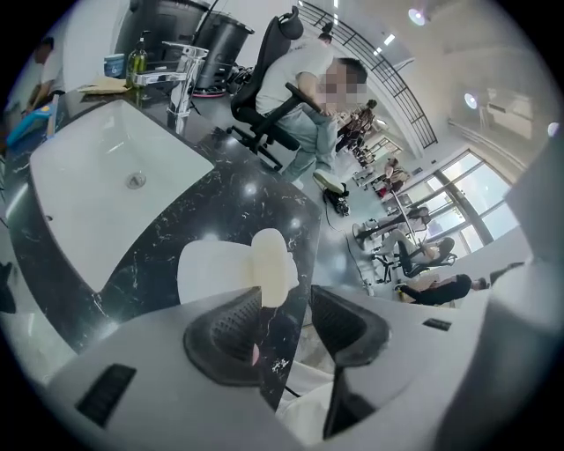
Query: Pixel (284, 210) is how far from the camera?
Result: Approximately 31.0 cm.
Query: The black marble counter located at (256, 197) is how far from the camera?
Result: Approximately 27.4 cm.
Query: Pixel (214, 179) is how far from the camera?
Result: Approximately 23.1 cm.
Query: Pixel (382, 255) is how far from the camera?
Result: Approximately 196.0 cm.
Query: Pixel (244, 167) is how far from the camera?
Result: Approximately 29.2 cm.
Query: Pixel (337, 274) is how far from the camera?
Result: Approximately 124.6 cm.
